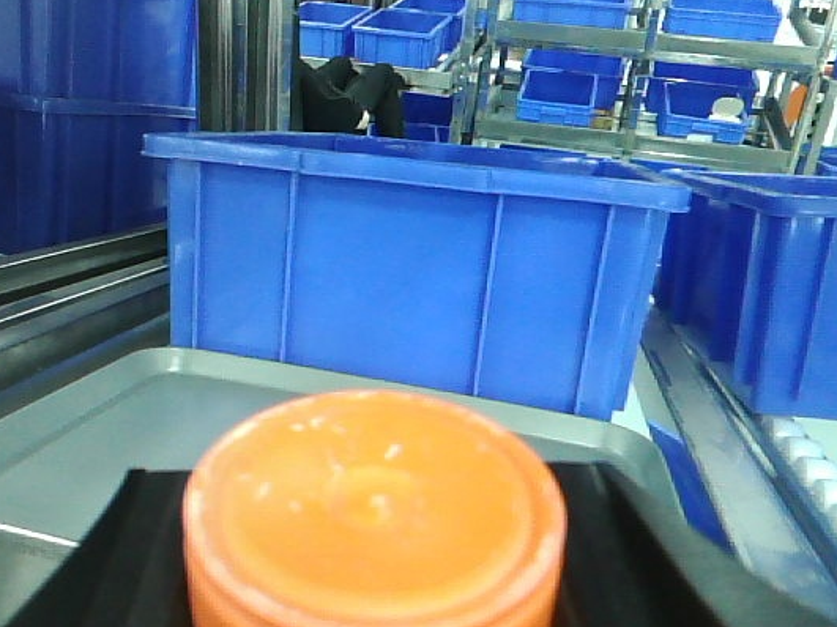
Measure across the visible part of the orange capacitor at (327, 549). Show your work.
True size ≈ 4.1 cm
Edge pixels: (186, 549), (561, 549)
Size in pixels = 561 − 186 = 375 px
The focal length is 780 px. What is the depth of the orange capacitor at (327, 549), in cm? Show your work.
Distance from the camera = focal length × true size / size in pixels = 780 × 4.1 / 375 = 8.5 cm
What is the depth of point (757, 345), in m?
0.617
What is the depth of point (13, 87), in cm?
81.7
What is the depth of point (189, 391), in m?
0.527
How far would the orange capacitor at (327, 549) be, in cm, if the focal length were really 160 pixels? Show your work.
Distance from the camera = focal length × true size / size in pixels = 160 × 4.1 / 375 = 1.7 cm
